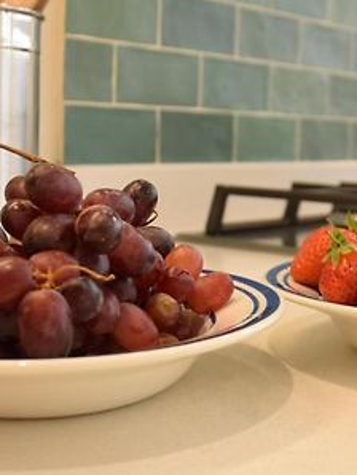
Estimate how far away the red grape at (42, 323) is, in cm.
42.1
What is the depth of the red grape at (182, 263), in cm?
55.2
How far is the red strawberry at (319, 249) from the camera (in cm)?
62.8
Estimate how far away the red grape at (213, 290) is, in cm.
54.8
